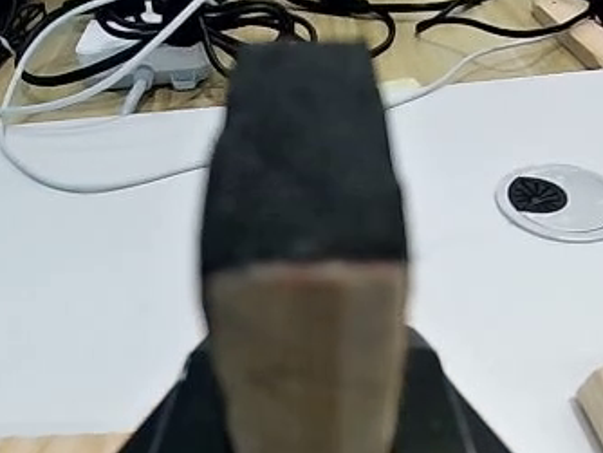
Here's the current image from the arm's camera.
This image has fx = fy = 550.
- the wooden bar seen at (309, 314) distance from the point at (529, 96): 328 millimetres.
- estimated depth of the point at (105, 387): 192 millimetres.
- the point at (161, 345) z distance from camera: 206 millimetres.
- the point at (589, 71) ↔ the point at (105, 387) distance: 329 millimetres.
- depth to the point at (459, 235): 242 millimetres.
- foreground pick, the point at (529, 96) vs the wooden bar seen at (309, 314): The wooden bar seen at (309, 314).
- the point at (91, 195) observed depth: 283 millimetres.
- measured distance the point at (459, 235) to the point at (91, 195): 182 millimetres.
